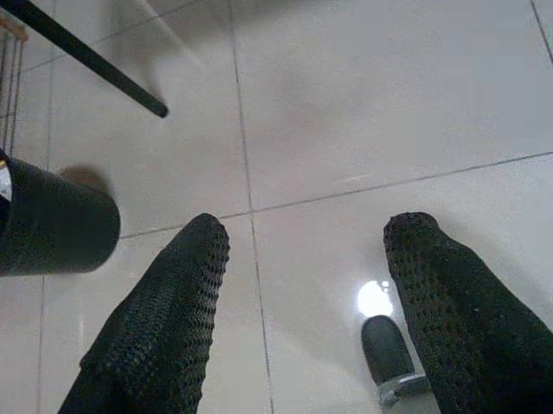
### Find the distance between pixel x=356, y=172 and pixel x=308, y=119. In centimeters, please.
14.1

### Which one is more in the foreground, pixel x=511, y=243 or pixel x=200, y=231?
pixel x=200, y=231

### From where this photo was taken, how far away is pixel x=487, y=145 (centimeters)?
57.6

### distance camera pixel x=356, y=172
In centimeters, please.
62.5

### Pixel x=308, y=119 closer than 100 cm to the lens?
Yes.

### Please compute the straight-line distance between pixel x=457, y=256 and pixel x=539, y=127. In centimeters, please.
63.4

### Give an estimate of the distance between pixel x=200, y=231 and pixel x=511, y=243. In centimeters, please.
59.1

